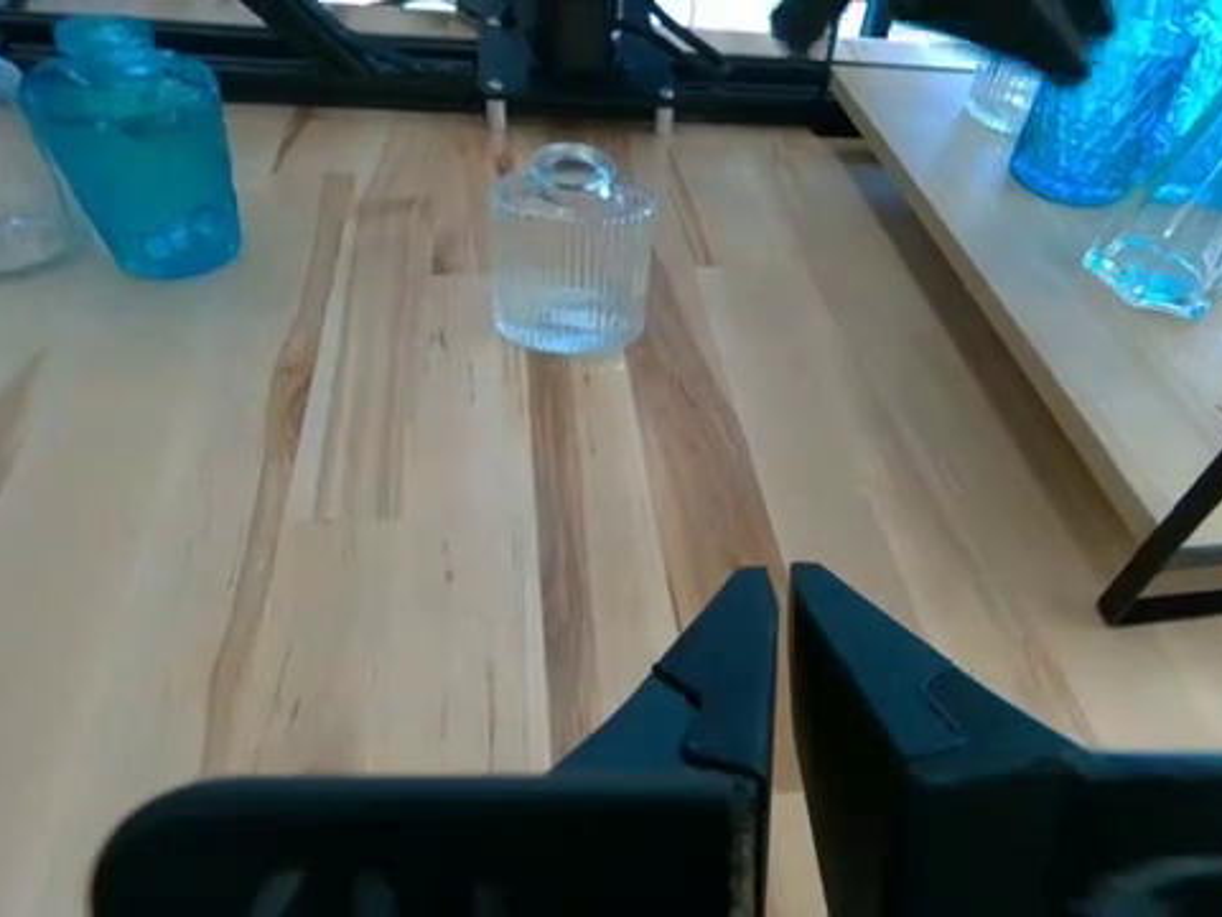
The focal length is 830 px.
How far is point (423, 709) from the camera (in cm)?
24.8
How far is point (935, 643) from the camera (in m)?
0.289
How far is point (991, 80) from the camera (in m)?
0.502
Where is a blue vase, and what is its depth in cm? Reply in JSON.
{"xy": [120, 100], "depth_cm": 32.3}
